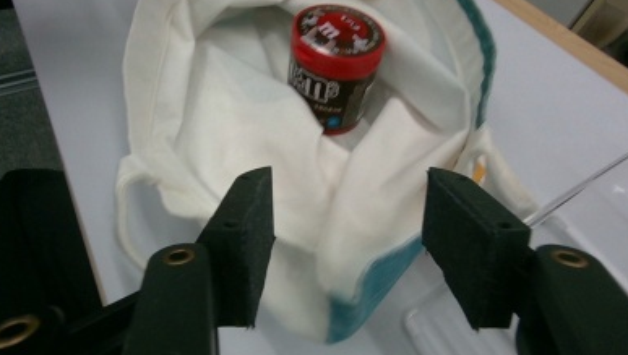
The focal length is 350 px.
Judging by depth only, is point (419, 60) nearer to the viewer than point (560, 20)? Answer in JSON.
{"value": true}
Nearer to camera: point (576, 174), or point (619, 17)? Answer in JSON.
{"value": "point (576, 174)"}
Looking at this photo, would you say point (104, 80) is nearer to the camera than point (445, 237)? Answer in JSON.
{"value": false}
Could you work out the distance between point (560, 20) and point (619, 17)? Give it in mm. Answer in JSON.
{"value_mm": 314}
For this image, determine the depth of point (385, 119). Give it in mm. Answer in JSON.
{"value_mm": 221}
